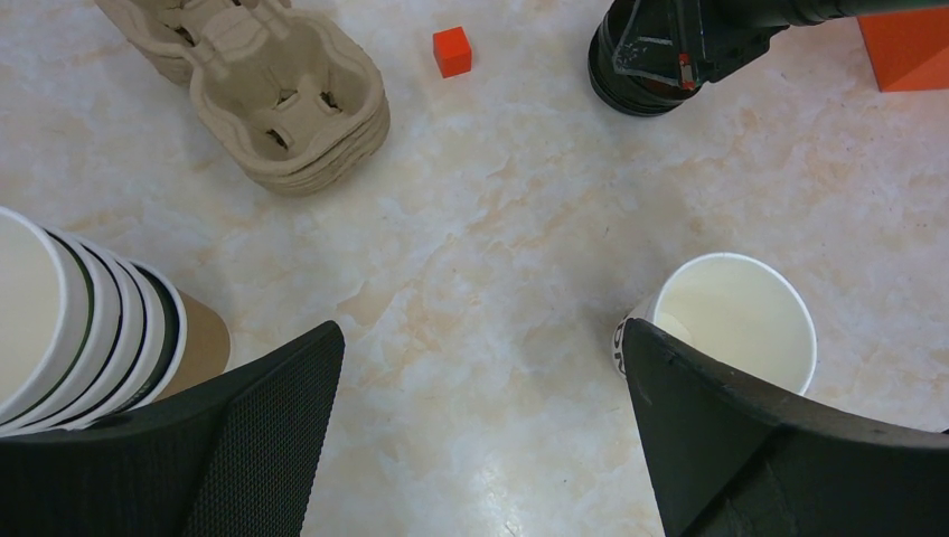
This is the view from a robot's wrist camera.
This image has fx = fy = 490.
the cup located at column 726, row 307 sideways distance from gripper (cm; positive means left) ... -15
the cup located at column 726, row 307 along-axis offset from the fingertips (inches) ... 4
